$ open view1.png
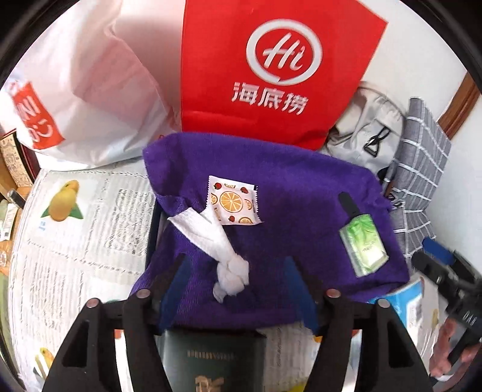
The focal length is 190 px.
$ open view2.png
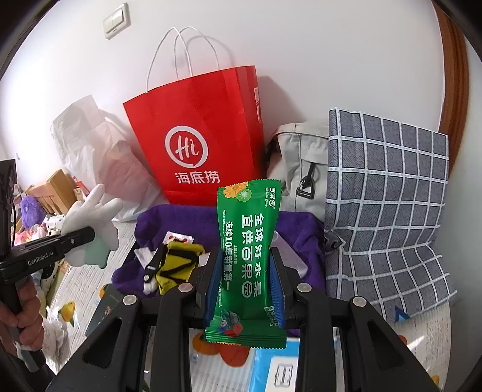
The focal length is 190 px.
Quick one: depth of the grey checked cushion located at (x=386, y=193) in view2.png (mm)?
213
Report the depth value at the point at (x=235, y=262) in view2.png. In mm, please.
113
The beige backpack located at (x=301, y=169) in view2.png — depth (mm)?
303
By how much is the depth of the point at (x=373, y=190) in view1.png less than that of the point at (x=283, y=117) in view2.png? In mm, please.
103
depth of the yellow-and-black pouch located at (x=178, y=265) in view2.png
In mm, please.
287
